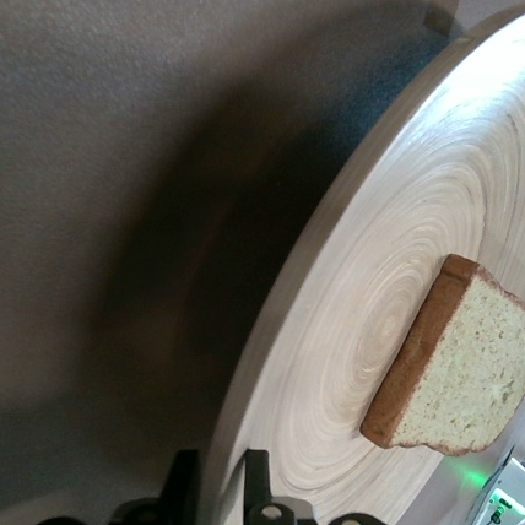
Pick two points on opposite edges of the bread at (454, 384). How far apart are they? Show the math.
Real span ≈ 10.4 cm
Edge pixels: (423, 445), (504, 290)
Span in pixels = √((504 − 423)² + (445 − 290)²) = 175 px
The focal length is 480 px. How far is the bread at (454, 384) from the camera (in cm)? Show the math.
Distance = focal length × real span / span in pixels = 480 × 10.4 / 175 = 28.5 cm
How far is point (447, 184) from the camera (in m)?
0.212
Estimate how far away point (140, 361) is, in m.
0.149
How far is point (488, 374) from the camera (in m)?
0.307
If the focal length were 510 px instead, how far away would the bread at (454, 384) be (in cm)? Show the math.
Distance = focal length × real span / span in pixels = 510 × 10.4 / 175 = 30.3 cm
